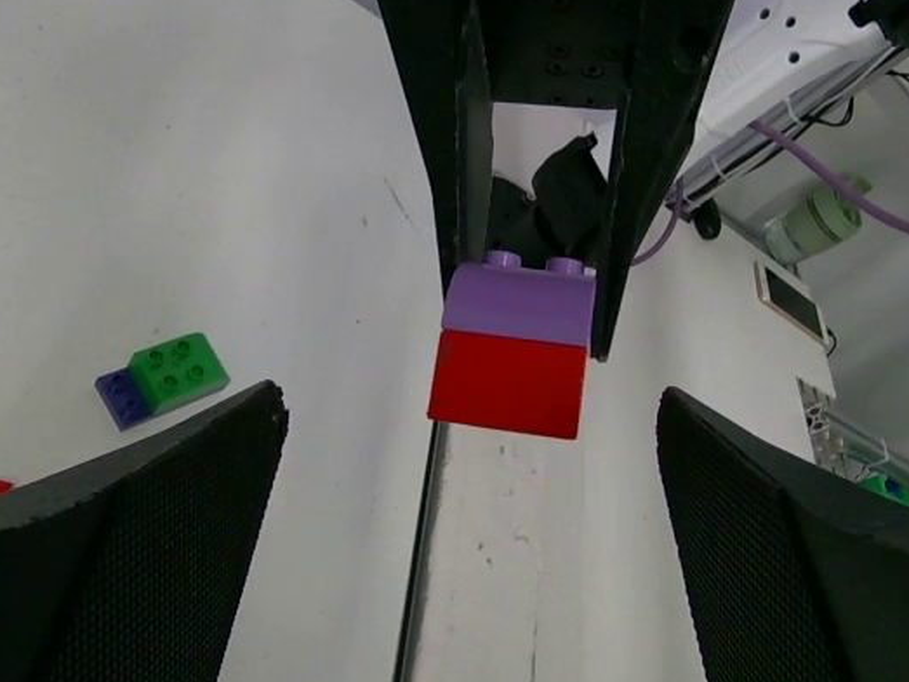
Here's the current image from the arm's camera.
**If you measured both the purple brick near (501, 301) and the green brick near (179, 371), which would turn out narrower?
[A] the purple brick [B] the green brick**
A

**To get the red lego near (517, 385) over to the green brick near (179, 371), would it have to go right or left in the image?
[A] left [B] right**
A

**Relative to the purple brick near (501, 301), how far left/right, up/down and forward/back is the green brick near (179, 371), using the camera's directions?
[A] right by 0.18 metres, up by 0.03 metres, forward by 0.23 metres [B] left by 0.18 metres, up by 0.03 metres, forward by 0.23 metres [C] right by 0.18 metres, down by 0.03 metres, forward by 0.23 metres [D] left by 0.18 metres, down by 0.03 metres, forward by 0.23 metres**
D

